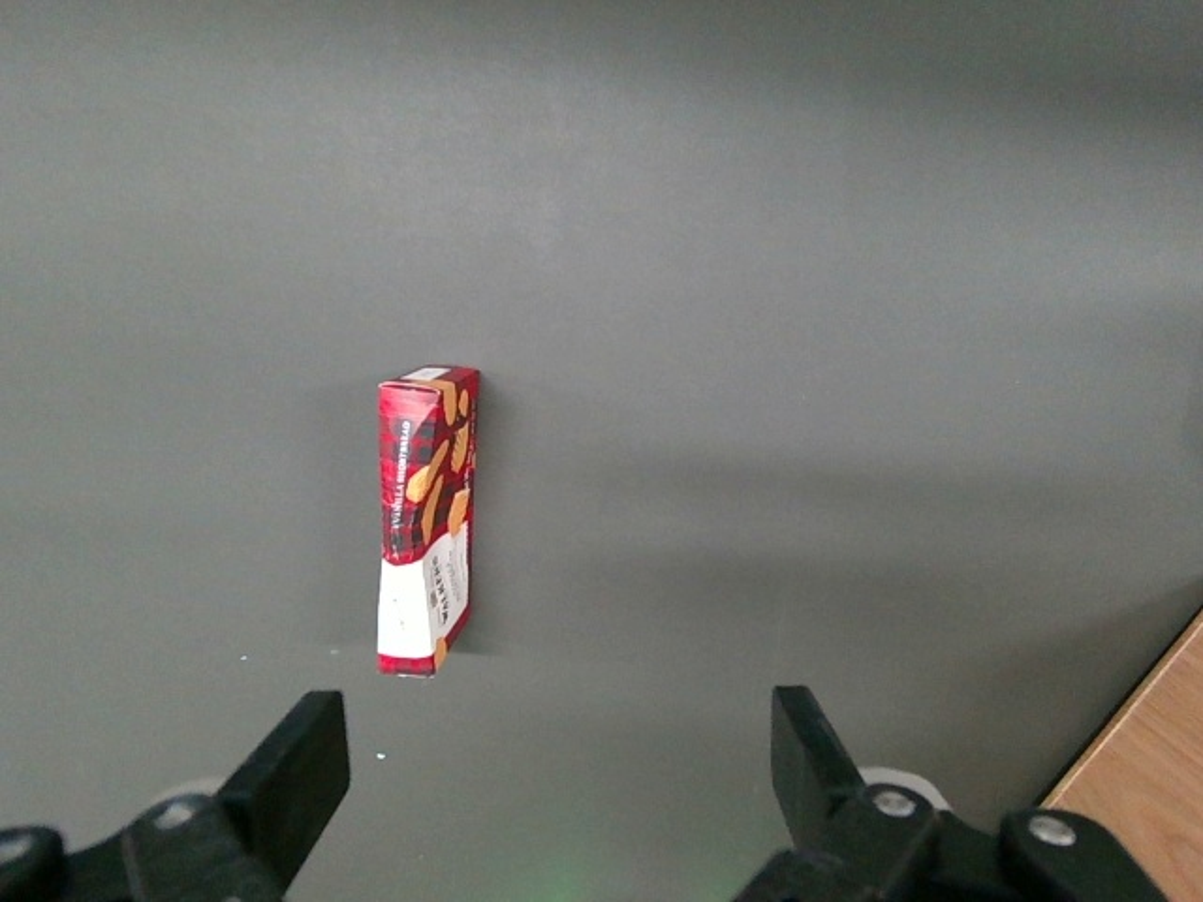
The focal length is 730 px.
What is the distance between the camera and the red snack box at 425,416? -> 44.1 centimeters
